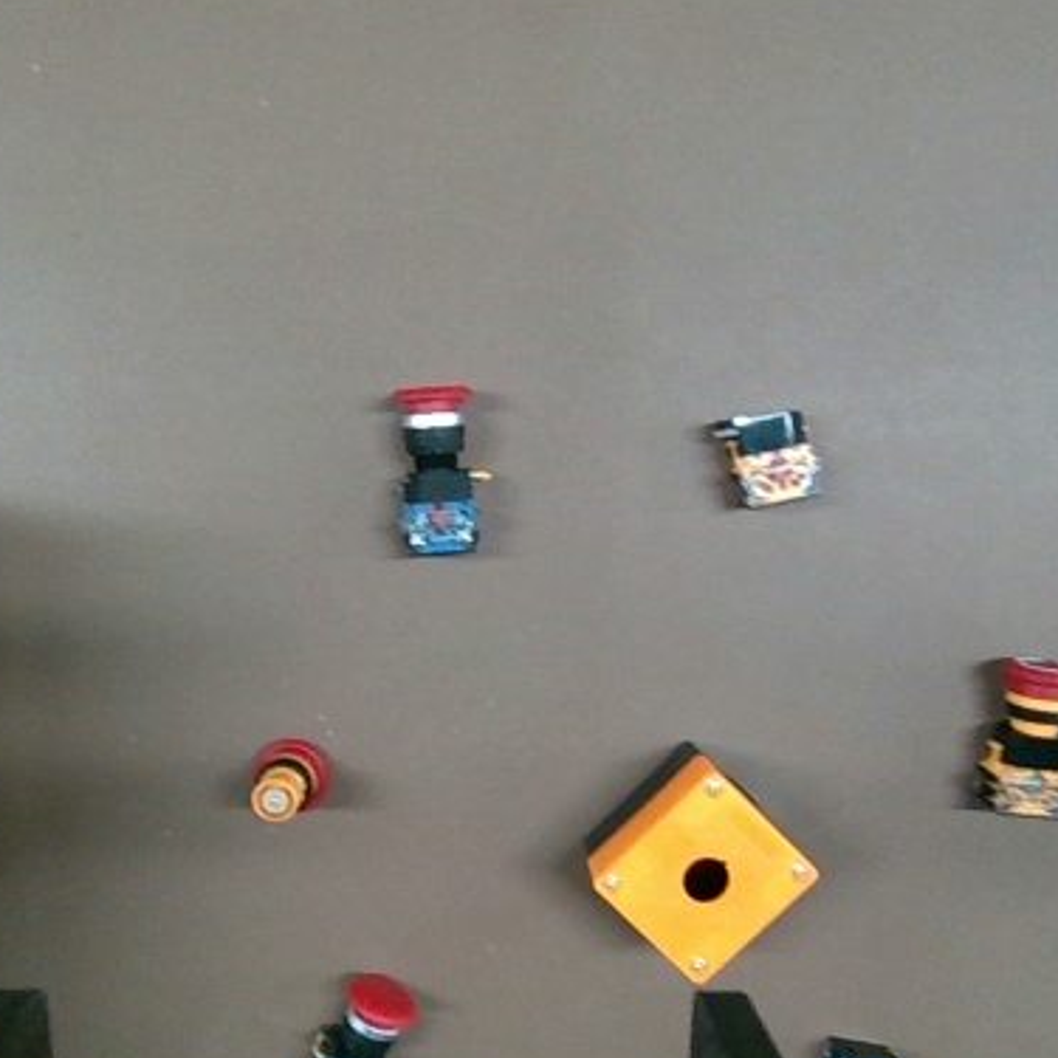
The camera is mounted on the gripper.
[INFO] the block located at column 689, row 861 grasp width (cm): 8
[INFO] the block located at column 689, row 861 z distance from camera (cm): 49
